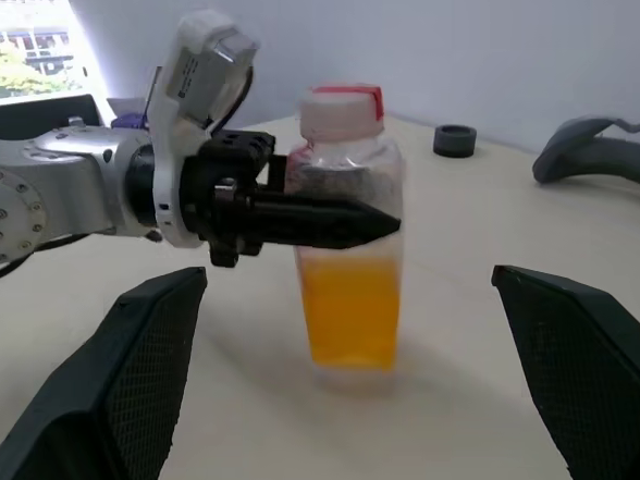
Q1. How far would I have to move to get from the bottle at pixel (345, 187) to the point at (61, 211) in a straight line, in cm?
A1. 16.1 centimeters

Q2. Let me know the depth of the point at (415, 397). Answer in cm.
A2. 28.7 centimeters

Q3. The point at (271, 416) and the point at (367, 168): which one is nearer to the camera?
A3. the point at (367, 168)

